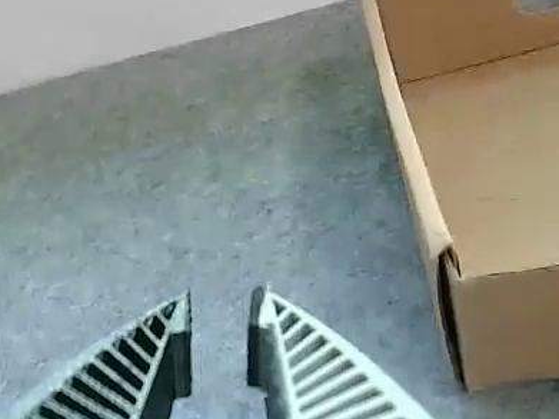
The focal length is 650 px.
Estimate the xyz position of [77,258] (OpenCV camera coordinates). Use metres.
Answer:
(-0.103, 0.025, 0.325)

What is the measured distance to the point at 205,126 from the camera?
0.388 m

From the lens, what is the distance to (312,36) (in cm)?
43.3

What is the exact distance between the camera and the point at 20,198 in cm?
37.7

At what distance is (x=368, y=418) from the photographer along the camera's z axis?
95 mm

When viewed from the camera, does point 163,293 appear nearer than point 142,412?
No

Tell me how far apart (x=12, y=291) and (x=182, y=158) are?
0.118 metres

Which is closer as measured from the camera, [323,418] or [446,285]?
[323,418]

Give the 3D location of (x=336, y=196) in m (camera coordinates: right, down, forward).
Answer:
(0.027, -0.006, 0.317)

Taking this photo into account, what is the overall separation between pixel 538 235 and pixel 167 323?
0.639ft

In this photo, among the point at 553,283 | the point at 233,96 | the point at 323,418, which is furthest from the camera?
the point at 233,96

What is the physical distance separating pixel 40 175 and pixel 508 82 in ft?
0.886

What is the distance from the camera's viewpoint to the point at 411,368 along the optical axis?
0.241 m

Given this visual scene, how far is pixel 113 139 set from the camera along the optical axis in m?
0.400

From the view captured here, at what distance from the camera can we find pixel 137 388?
0.099 m

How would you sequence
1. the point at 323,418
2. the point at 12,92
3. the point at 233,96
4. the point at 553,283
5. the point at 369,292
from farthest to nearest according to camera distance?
the point at 12,92, the point at 233,96, the point at 369,292, the point at 553,283, the point at 323,418

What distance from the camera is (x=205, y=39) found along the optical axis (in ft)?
1.604

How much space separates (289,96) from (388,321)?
177 millimetres

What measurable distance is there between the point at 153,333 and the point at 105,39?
44.4 cm

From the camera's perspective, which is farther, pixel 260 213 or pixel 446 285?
pixel 260 213

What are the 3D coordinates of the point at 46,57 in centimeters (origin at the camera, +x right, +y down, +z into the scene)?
(-19.2, -12.6, 52.1)

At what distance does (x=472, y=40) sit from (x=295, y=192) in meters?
0.125

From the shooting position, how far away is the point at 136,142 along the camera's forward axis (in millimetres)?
391
